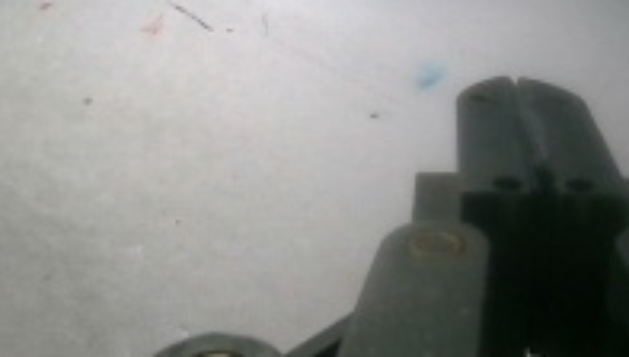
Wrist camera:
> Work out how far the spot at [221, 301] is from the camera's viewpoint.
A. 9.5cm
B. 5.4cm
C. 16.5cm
C
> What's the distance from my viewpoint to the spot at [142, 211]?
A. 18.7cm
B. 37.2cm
A
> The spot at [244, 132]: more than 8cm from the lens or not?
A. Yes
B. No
A
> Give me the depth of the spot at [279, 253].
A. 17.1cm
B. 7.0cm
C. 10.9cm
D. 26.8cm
A
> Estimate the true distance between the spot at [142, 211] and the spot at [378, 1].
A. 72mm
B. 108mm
B
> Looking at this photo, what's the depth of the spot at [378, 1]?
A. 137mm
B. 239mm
B
